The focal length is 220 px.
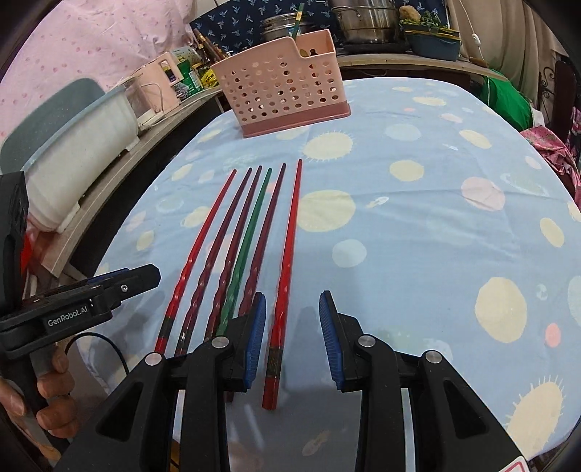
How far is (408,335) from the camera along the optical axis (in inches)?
4.32

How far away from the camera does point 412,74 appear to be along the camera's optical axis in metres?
0.56

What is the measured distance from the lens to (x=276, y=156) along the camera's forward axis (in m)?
0.27

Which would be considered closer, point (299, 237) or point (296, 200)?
point (299, 237)

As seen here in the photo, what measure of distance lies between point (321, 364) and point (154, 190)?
0.39 meters

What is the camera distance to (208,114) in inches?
27.07

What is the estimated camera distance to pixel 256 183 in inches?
9.68

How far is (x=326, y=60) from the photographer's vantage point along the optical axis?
231mm

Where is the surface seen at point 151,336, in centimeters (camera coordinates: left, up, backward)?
(12.5, -8.3, -16.0)

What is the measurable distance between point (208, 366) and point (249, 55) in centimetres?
34.9

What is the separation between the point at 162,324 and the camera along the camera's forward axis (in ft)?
0.54

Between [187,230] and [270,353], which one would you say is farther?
[187,230]

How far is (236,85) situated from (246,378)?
14.27 inches

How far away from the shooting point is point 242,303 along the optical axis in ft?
0.51

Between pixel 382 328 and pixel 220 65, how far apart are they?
1.233 feet

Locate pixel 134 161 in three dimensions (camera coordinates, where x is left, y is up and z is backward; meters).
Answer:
(0.336, 0.175, -0.369)

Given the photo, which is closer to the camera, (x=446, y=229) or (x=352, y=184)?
(x=446, y=229)
